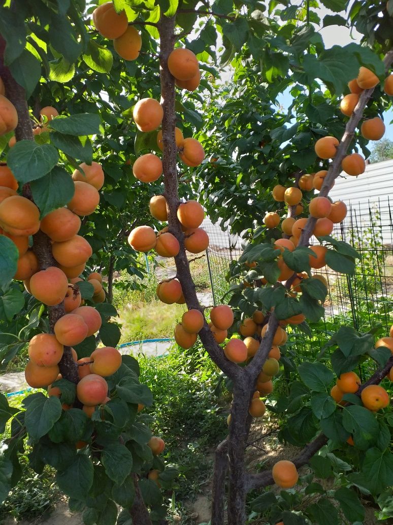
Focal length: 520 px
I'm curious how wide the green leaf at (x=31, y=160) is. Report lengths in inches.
2.1 inches

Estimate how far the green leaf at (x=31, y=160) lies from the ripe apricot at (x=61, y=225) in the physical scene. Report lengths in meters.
0.091 meters

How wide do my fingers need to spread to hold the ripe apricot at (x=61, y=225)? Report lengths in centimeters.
4.7 centimeters

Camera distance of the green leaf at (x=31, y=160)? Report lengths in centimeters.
53.0 centimeters

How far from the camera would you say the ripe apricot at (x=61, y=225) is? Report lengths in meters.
0.596 meters

